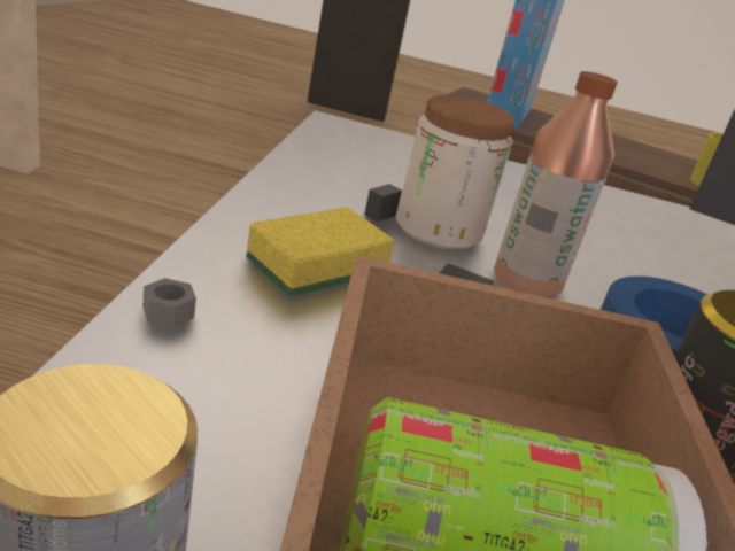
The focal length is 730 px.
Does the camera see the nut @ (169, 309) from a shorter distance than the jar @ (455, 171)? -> yes
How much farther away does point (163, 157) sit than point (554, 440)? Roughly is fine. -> 2.12 metres
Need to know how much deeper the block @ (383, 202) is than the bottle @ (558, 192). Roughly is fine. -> 0.10 metres
